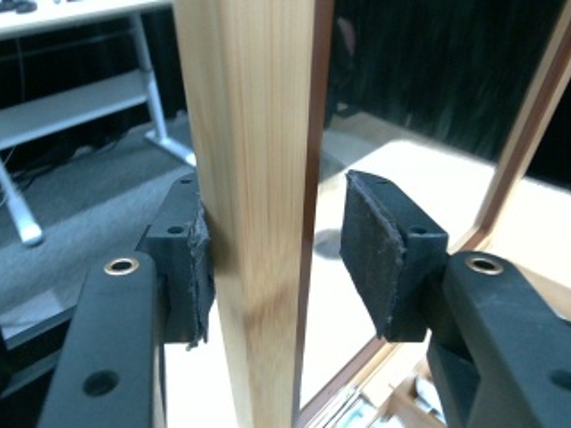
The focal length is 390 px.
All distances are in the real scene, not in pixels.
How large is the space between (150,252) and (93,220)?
1614 mm

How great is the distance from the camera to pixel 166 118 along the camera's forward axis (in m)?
2.226

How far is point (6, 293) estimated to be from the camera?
1.198 m

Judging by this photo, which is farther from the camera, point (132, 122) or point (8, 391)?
point (132, 122)

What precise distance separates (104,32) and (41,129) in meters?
0.541

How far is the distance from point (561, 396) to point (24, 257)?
63.76 inches

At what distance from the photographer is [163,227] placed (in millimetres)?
79

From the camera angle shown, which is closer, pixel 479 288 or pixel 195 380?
pixel 479 288

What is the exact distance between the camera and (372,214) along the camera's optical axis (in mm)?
93

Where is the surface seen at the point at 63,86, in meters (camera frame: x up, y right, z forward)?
(0.590, -1.025, 1.704)

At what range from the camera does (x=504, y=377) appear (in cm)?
5.6

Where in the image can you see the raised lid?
(252,179)

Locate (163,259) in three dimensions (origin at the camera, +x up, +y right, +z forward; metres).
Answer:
(-0.009, -0.025, 0.077)

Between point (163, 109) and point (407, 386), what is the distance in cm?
221.9

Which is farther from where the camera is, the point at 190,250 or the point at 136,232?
the point at 136,232

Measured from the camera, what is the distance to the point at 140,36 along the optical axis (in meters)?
1.685

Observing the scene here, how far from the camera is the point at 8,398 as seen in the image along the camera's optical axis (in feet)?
0.190

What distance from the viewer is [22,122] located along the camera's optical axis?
4.953ft
